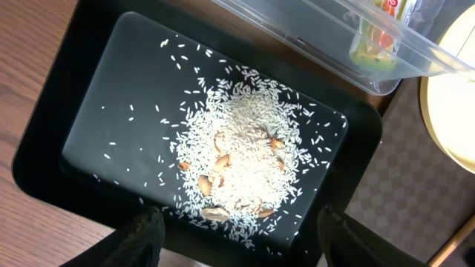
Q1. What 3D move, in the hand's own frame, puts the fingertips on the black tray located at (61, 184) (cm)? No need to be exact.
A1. Left: 16 cm, down: 7 cm, forward: 11 cm.

